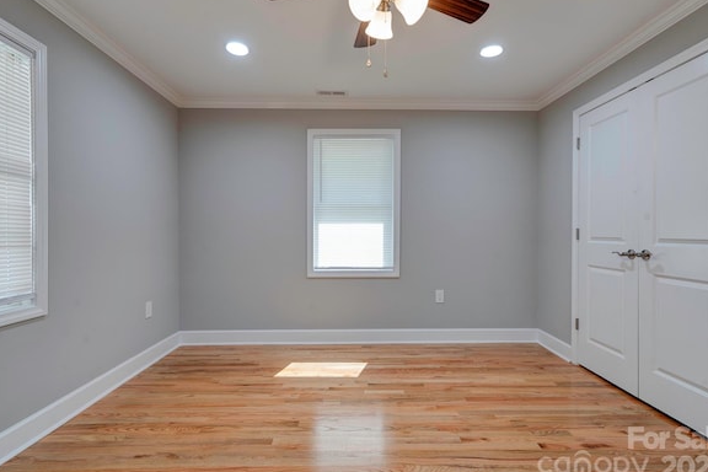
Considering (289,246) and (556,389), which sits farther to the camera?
(289,246)

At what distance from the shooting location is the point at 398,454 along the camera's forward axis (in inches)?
69.2

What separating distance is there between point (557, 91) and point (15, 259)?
13.6ft

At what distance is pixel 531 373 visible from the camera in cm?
277

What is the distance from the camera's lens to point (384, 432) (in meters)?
1.95

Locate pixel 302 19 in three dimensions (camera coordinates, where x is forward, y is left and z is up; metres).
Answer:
(2.16, 0.32, 1.35)

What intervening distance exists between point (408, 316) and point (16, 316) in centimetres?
292

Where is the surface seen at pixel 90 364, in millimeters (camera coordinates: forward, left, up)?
(2327, 1748, -853)

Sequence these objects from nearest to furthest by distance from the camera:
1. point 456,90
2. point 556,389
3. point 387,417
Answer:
point 387,417
point 556,389
point 456,90

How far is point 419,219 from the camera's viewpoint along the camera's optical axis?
3.55 m

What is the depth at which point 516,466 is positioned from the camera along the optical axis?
1660 millimetres

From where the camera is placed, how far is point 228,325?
11.7 ft

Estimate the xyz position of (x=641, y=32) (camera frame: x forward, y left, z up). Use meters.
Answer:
(2.22, -1.88, 1.33)

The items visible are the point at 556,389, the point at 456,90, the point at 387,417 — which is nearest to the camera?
the point at 387,417

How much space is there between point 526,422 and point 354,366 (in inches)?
53.4

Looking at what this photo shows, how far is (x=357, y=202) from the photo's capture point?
11.8ft

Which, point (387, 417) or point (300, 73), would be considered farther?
point (300, 73)

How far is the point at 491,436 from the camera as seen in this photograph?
74.7 inches

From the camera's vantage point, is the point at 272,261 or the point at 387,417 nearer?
the point at 387,417

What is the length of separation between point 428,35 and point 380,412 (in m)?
2.49

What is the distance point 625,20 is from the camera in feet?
6.98

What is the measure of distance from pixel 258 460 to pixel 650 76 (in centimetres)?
325

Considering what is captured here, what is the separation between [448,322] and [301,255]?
5.47ft
